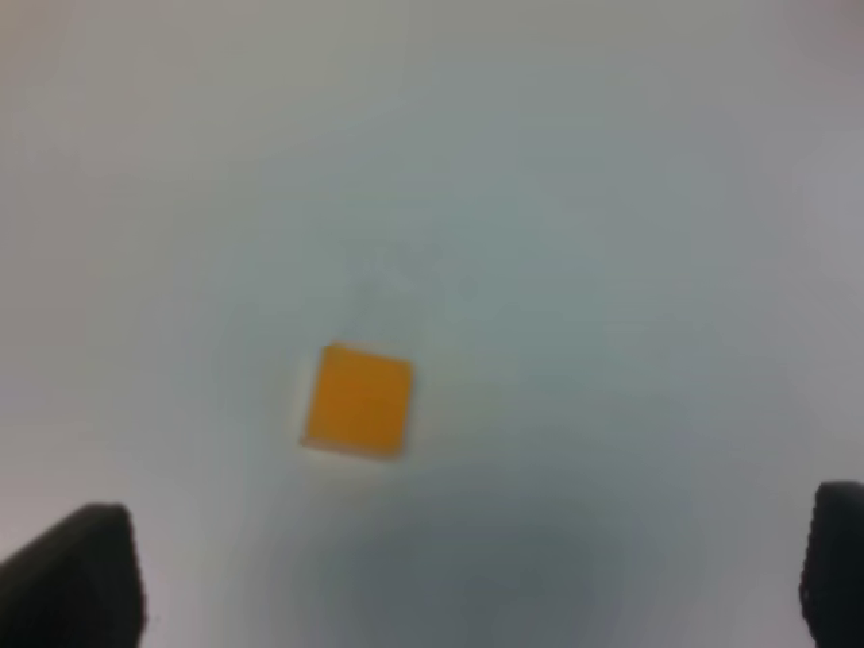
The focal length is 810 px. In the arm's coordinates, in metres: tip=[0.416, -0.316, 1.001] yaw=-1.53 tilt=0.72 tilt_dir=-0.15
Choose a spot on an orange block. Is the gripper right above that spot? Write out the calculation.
Orange block: at (358, 415)
Where the gripper would land: (340, 577)
Gap right in the image: about 0.004 m
Gap up in the image: about 0.065 m
Image right, in the arm's axes = (cos(yaw), sin(yaw)) = (cos(-1.53), sin(-1.53)) = (0.041, -0.999)
Image up, in the arm's axes = (-sin(yaw), cos(yaw)) = (0.999, 0.041)
Move = gap right * image right + gap up * image up = 0.004 * (0.041, -0.999) + 0.065 * (0.999, 0.041) = (0.065, -0.001) m
New position = tip + move = (0.416, -0.316) + (0.065, -0.001) = (0.481, -0.317) m
Length of the move = sqrt(0.065^2 + (-0.001)^2) = 0.065 m
Lined up (within 0.02 m)? 0.065 >= 0.02, so no
